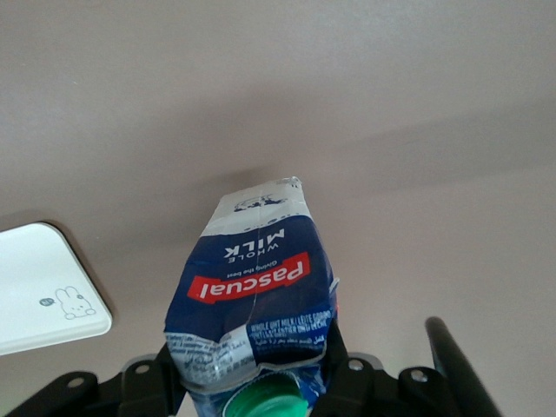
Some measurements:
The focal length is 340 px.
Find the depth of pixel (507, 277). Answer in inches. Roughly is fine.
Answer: 20 in
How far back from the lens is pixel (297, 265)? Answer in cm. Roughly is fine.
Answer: 16 cm
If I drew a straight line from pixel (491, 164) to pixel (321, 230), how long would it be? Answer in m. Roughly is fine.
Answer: 0.24 m
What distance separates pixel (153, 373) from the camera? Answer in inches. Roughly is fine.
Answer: 4 in
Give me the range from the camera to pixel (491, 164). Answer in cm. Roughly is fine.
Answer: 43 cm
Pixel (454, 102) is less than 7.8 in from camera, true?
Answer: No
